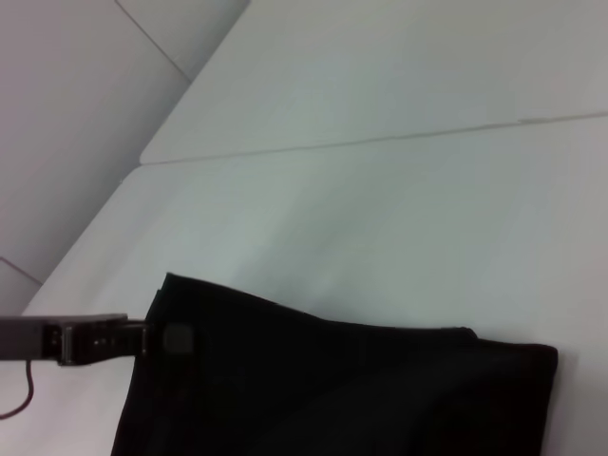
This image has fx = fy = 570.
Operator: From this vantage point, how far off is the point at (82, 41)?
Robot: 833 millimetres
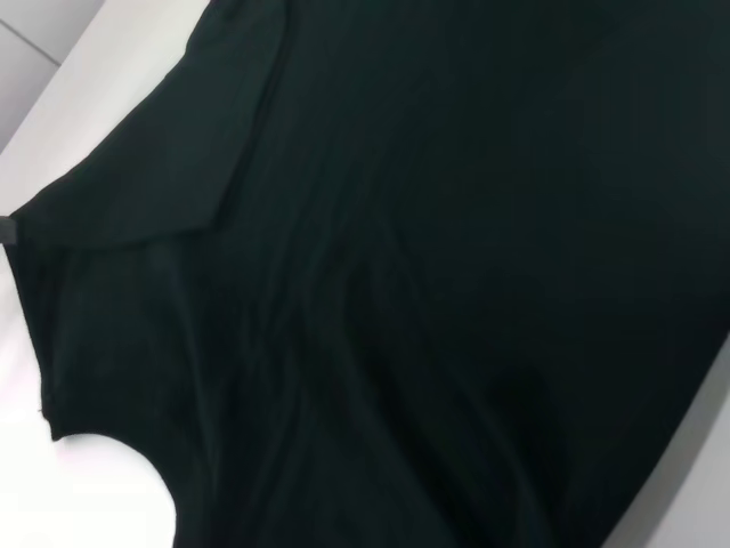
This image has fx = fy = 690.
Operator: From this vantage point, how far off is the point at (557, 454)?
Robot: 245 millimetres
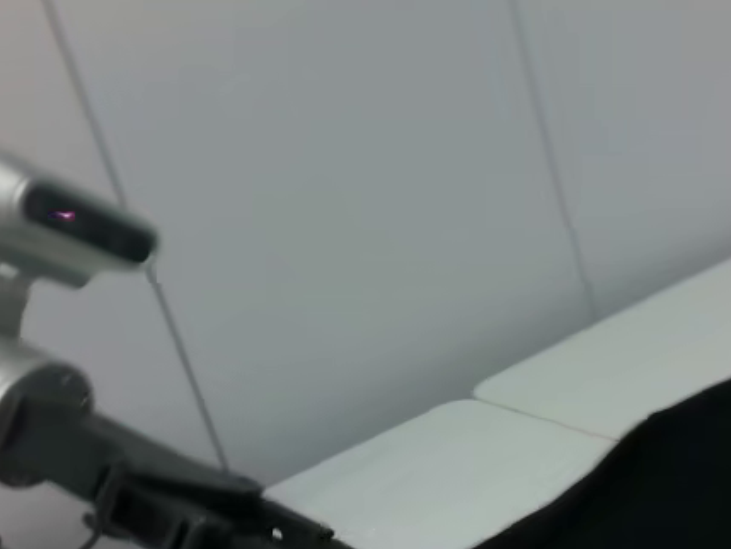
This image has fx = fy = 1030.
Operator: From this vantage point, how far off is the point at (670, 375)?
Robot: 775 millimetres
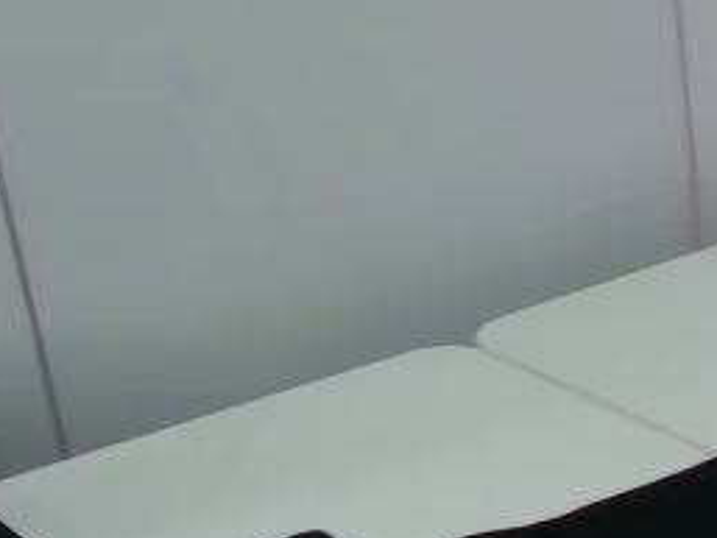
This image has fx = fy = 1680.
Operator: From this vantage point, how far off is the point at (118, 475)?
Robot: 783 millimetres
